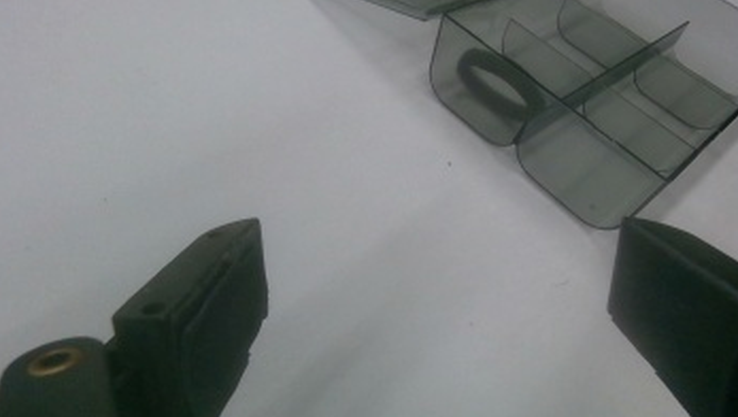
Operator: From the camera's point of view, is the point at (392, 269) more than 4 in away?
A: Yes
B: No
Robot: A
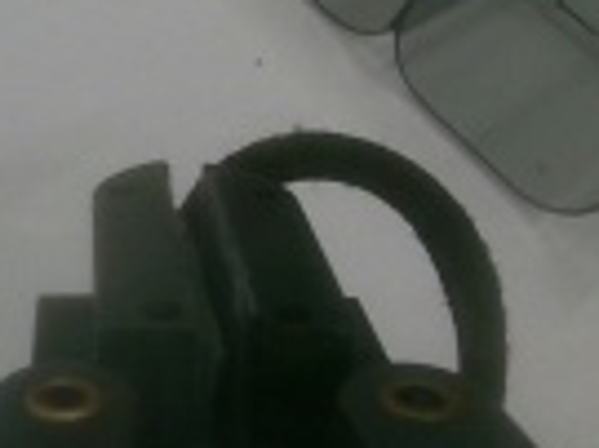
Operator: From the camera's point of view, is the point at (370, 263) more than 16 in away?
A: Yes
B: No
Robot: B
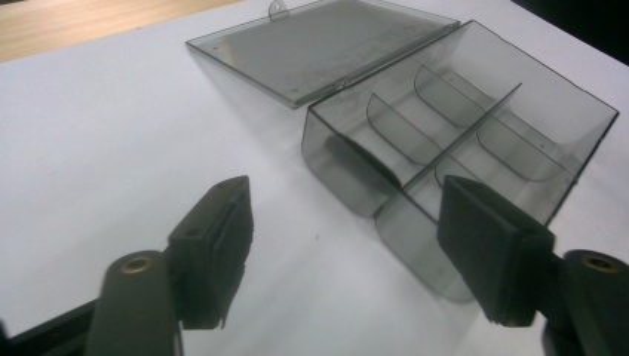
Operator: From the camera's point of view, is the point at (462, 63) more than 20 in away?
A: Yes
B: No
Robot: B
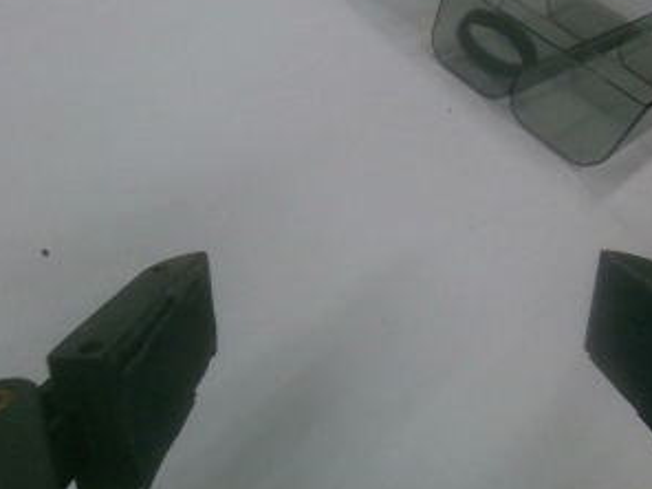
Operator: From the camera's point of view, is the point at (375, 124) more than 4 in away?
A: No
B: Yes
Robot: B
